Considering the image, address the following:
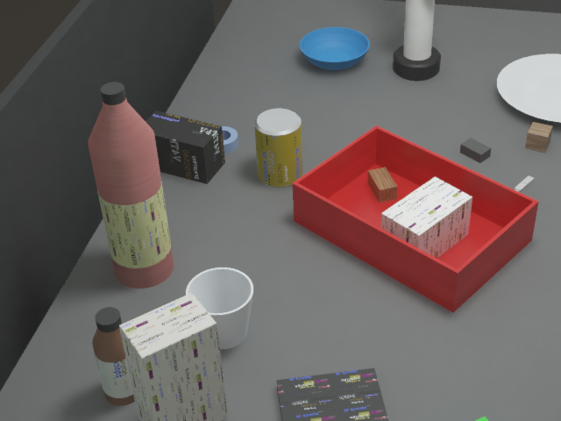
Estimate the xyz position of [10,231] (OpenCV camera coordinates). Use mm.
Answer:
(-384, 29, 1345)

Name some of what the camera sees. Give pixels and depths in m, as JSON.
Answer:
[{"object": "bottle", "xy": [131, 192], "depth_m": 1.256}, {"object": "block", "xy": [382, 184], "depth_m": 1.485}]

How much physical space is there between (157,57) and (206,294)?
702 mm

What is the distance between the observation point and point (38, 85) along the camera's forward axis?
4.509 ft

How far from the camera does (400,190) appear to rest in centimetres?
151.3

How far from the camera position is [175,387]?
1095 millimetres

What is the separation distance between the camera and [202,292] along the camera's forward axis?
1.28m

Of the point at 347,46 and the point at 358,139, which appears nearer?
the point at 358,139

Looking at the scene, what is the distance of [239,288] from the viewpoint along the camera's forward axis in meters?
1.28

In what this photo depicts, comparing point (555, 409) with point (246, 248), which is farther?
point (246, 248)

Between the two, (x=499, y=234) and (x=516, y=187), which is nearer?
(x=499, y=234)

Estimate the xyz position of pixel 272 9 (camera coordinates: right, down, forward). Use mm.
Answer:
(-18, -428, 2013)

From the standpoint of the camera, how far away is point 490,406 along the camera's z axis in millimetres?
1178

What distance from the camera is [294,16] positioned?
6.513 ft

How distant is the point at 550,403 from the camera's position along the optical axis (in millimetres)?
1179

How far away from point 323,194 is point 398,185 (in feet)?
0.42

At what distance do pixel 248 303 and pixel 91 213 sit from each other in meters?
0.50

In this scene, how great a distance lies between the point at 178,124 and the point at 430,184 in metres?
0.43
